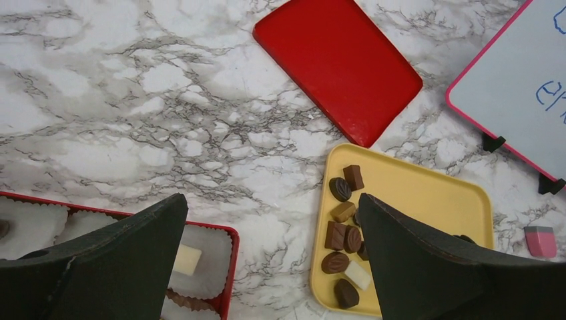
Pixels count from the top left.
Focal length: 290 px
the white square at 187,259/the spot at 389,300 closer to camera ... The spot at 389,300
the spot at 225,155/the spot at 511,63 closer to camera ... The spot at 225,155
the spot at 402,294/the spot at 413,142 closer to camera ... The spot at 402,294
the spot at 508,293/the spot at 320,175 closer to camera ... The spot at 508,293
3D dist the spot at 508,293 to the white square at 187,259 ... 29.7 centimeters
measured distance the spot at 320,175 to the spot at 402,294 ... 30.7 centimeters
